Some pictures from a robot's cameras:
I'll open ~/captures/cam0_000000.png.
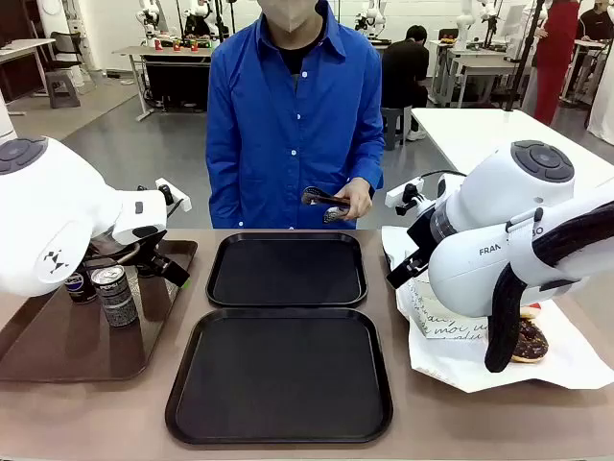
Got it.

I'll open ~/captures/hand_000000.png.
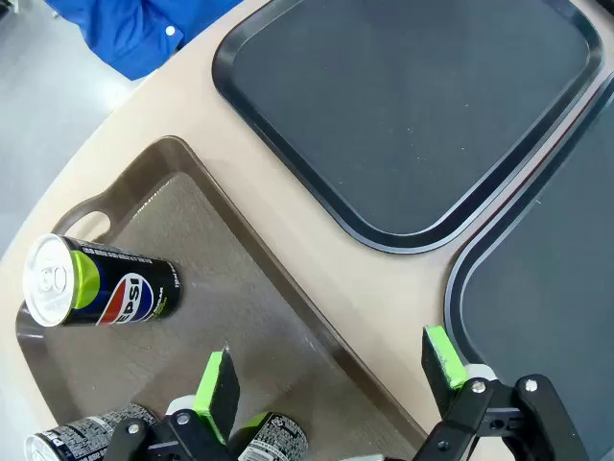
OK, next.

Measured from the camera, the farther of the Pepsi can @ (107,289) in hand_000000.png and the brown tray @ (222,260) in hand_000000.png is the brown tray.
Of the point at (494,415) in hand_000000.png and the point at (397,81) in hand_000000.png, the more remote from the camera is the point at (397,81) in hand_000000.png.
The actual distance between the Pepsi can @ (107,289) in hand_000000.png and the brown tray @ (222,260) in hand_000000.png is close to 3.9 in.
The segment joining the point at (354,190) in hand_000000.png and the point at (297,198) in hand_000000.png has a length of 1.7 in.
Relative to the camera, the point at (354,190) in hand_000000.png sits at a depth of 9.7 in.
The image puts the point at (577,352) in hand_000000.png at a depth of 7.9 in.
